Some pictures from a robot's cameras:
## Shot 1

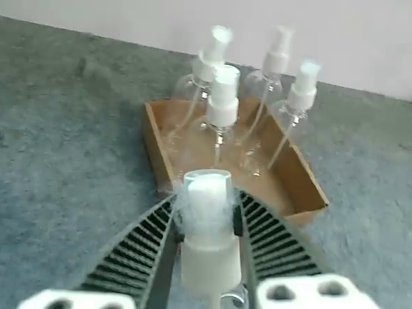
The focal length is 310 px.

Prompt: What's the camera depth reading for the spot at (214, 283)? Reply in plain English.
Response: 5.0in from the camera.

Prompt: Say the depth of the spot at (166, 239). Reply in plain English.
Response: It's 4.1in away.

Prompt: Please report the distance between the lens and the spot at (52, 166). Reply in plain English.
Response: Estimated at 12.2in.

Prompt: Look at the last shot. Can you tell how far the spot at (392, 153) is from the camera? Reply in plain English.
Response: Approximately 19.6in.

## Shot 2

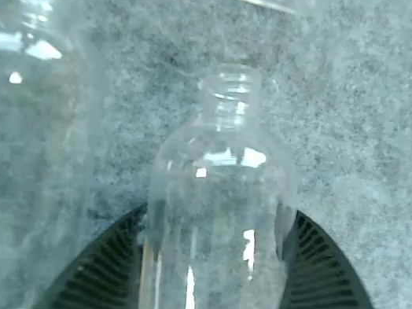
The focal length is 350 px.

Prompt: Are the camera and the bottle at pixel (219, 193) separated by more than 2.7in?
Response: yes

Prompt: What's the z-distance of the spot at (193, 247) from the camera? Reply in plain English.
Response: 4.6in, roughly.

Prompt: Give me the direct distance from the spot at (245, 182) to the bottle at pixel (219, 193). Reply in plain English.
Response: 0.4in or so.

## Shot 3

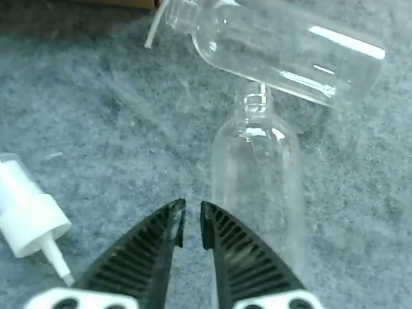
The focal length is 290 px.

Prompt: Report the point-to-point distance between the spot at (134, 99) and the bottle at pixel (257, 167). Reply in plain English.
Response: ~3.1in

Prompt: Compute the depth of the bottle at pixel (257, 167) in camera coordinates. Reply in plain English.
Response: Roughly 6.5in from the viewpoint.

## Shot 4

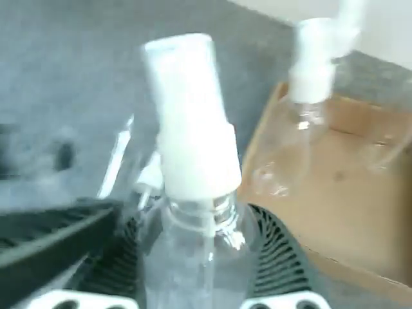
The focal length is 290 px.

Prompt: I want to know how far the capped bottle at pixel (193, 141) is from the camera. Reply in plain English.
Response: About 2.9in from the camera.

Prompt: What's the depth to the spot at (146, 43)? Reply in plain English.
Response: Looks like 15.2in.

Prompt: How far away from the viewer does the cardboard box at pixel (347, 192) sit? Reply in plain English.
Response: I'd say 10.2in.

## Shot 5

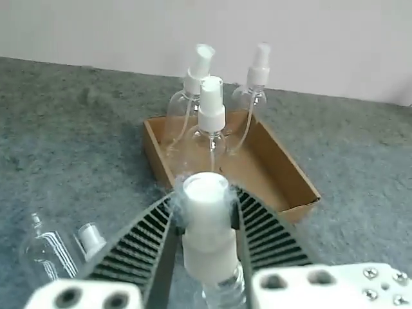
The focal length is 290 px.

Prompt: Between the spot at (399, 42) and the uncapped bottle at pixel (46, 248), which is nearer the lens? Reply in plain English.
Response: Looks like the uncapped bottle at pixel (46, 248).

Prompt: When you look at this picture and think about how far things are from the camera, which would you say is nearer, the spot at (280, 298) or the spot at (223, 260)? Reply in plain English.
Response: Pretty sure it's the spot at (280, 298).

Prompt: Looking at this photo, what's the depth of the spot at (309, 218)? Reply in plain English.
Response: Depth: 15.4in.

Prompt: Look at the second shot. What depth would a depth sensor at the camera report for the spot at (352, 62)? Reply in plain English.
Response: Its depth is about 5.6in.

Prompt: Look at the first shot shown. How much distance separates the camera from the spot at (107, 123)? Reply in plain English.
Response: 14.4in from the camera.

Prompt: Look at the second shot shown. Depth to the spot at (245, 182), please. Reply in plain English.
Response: 4.8in, roughly.

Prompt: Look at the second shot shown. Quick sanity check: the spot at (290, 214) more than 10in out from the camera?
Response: no

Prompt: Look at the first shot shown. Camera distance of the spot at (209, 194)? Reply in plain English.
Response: The camera is 4.6in from the spot at (209, 194).

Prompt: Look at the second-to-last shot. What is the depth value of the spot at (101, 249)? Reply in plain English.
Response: Maybe 3.5in.

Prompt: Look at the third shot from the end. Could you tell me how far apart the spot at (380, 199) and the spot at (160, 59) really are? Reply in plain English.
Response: About 6.2in apart.

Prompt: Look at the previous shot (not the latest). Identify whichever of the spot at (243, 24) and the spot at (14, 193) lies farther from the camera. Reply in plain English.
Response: That would be the spot at (243, 24).

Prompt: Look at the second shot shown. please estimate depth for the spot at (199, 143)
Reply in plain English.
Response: 4.8in from the camera.

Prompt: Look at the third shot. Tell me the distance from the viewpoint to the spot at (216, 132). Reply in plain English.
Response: The depth is 6.6in.

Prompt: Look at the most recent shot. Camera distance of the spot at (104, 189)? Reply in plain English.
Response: Close to 13.5in.

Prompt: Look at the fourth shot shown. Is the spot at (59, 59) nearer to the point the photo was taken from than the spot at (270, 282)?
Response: no

